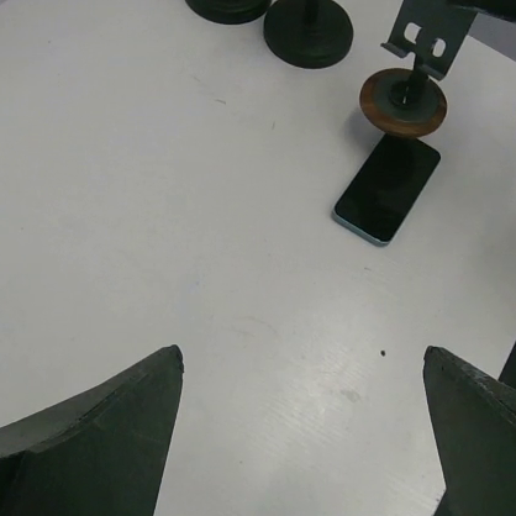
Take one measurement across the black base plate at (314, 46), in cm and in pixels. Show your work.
Actual size ≈ 10.8 cm
Opposite edges: (264, 33), (352, 33)
Size in the image = 352 - 264 = 88 px
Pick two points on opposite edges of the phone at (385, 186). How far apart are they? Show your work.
Actual size ≈ 6.8 cm
Opposite edges: (360, 170), (413, 203)
Size in the image = sqrt((413 - 360)^2 + (203 - 170)^2) = 62 px
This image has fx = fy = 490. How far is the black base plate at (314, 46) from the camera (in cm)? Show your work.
Depth = focal length * actual size / size in the image = 490 * 10.8 / 88 = 60.1 cm
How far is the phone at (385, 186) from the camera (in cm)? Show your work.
Depth = focal length * actual size / size in the image = 490 * 6.8 / 62 = 53.7 cm
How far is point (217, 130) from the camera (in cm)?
53.6
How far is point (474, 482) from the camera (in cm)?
10.6
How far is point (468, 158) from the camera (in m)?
0.565
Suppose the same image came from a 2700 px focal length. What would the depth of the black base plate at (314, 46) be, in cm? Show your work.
Depth = focal length * actual size / size in the image = 2700 * 10.8 / 88 = 331.4 cm
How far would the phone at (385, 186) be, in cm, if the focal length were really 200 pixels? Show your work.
Depth = focal length * actual size / size in the image = 200 * 6.8 / 62 = 21.9 cm
